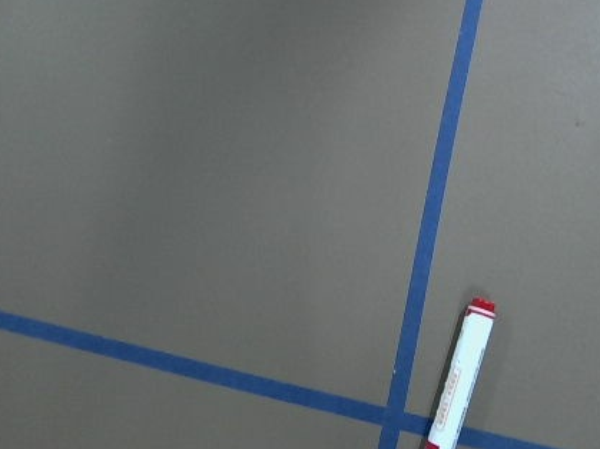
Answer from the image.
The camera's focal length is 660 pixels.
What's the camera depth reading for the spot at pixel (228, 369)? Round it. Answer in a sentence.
The distance from the camera to the spot at pixel (228, 369) comes out to 15 inches.

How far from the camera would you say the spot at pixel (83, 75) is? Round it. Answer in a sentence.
Looking through the camera, the spot at pixel (83, 75) is about 17 inches away.

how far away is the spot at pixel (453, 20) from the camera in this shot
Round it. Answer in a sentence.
The range from the camera to the spot at pixel (453, 20) is 16 inches.

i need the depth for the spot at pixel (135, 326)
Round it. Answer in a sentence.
The distance between the lens and the spot at pixel (135, 326) is 16 inches.

